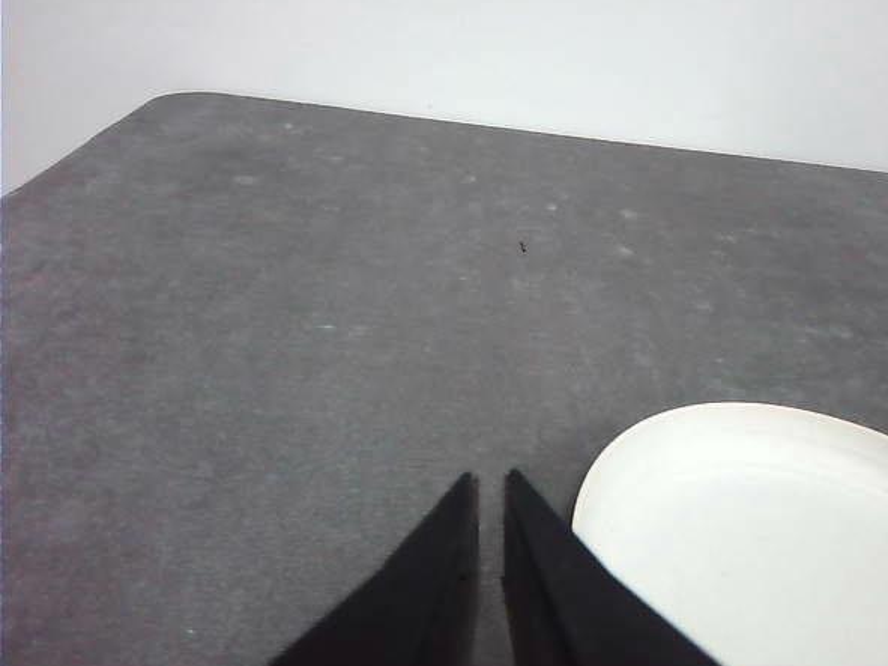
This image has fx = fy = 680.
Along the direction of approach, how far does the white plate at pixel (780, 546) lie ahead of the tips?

Around 5.1 inches

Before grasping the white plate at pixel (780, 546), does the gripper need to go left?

Nope

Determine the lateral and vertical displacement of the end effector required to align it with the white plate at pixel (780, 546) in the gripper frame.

Right by 4.6 inches / down by 4.4 inches

